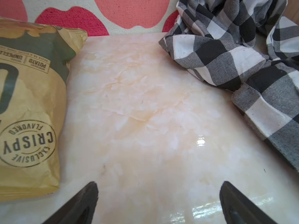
- How deep is the chips bag at pixel (17, 112) relative to the fingertips, in the gripper's pointing direction? A rough figure will do.
- 6 cm
- gripper to the crumpled checked shirt at pixel (258, 70) move?? left right up down fwd back
A rough figure will do.
- right 13 cm; up 6 cm; forward 12 cm
- How far is the chips bag at pixel (17, 112) laterally from where the fingertips are? A rough figure will do.
- left 15 cm
